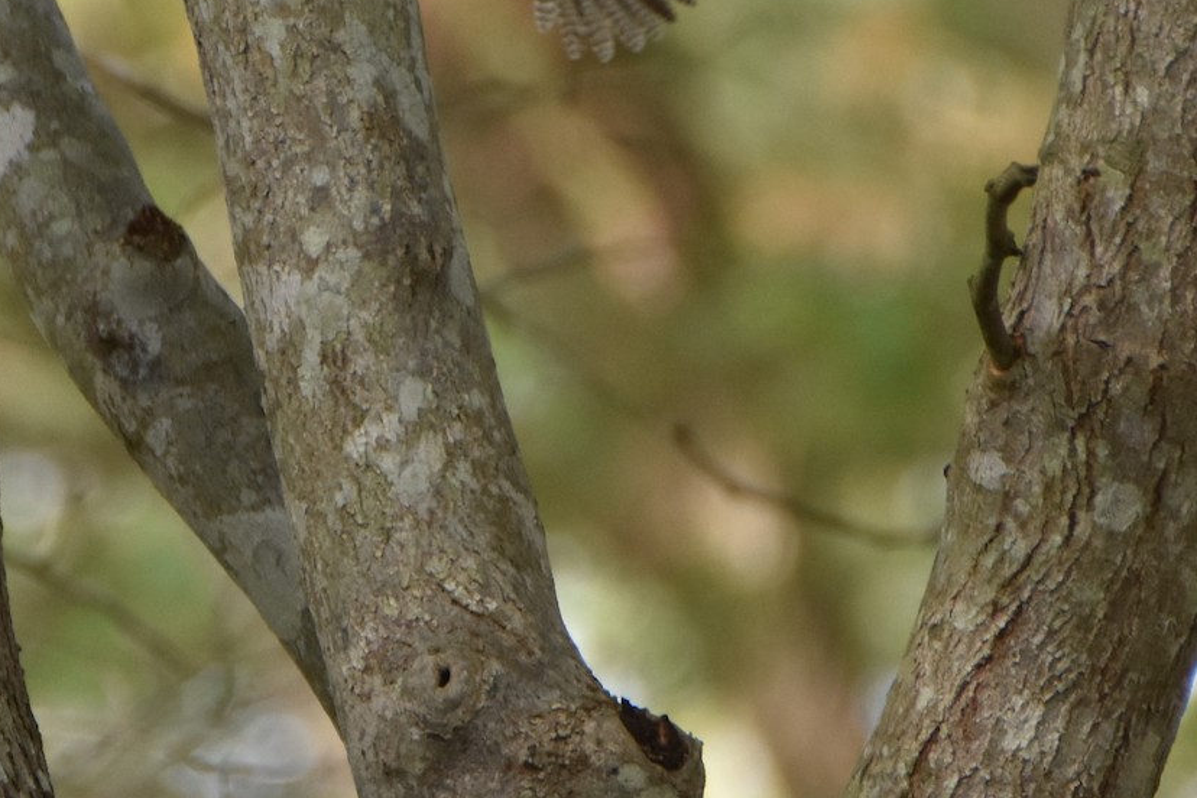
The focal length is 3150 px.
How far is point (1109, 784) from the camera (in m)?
0.76
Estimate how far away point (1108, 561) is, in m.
0.76
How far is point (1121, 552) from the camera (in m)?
0.76
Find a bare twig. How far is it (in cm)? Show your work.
Location: (798, 503)
Endpoints: (674, 441), (937, 542)
Apparent size = √((937 − 674)² + (542 − 441)²) = 282 px
True size ≈ 11.1 cm
Depth = focal length × true size / apparent size = 3150 × 11.1 / 282 = 124.0 cm
